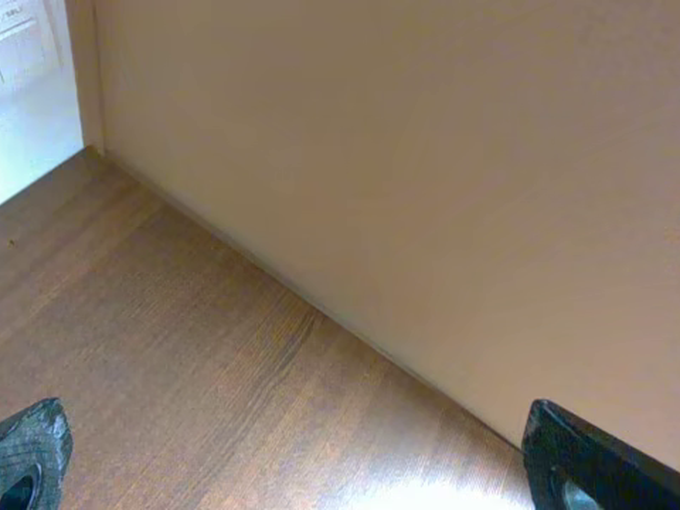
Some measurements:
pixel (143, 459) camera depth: 45.5 centimeters
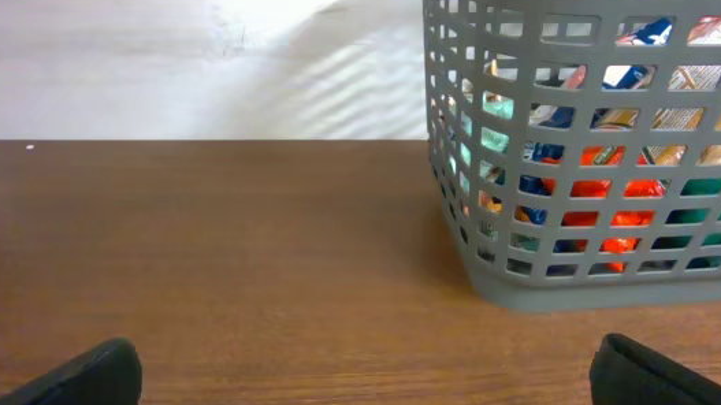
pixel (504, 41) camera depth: 22.9 centimeters
